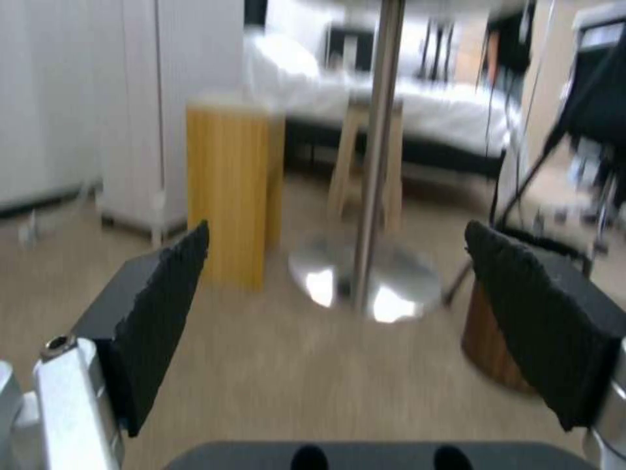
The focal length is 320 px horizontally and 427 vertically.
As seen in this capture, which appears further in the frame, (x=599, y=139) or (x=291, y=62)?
(x=291, y=62)

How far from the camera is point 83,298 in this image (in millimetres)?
840

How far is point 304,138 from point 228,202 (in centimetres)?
134.8

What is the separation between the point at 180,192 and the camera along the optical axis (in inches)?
46.54

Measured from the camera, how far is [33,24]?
1167 millimetres

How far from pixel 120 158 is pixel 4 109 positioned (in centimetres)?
43.7

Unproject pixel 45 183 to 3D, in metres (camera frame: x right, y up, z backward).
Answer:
(-1.098, 0.153, -1.269)

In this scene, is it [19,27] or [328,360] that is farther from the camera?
[19,27]

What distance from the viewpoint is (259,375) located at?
68.9cm

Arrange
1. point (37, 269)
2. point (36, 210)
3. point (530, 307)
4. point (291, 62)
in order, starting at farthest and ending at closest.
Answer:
point (291, 62) → point (36, 210) → point (37, 269) → point (530, 307)

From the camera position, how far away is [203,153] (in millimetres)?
884

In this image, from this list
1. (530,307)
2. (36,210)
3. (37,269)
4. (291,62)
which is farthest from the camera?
(291,62)

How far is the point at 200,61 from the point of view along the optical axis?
1.178 m

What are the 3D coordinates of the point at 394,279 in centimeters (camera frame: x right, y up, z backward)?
(27.4, -11.8, -109.8)

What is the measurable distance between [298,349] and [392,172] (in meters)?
1.023

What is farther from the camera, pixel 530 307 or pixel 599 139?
pixel 599 139

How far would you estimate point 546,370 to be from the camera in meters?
0.086

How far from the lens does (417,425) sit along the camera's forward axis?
2.038ft

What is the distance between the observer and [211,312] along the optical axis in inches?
33.45

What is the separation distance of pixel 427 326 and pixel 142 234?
1053 millimetres

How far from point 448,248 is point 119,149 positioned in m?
1.386

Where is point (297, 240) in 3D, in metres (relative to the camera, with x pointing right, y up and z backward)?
(-0.076, -0.021, -1.335)

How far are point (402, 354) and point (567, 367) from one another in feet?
2.498
